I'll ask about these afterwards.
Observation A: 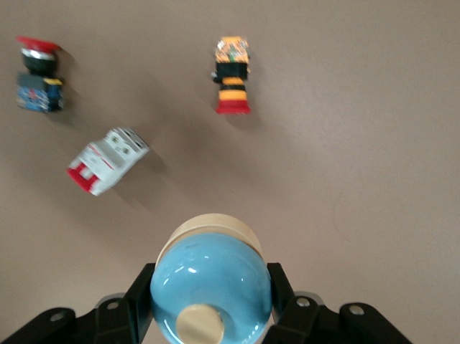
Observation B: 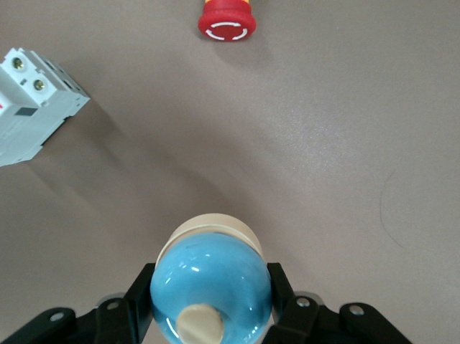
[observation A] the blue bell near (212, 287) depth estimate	11.0 cm.
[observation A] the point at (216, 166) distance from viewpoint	34.2 cm.
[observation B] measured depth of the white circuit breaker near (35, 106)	17.3 cm.
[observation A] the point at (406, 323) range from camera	36.9 cm.
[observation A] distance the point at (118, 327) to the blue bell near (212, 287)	3.6 cm.
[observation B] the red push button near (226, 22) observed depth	17.6 cm.
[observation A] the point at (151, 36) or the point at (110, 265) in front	The point at (151, 36).
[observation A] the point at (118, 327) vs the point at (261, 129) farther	The point at (261, 129).
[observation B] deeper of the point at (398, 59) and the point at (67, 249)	The point at (67, 249).
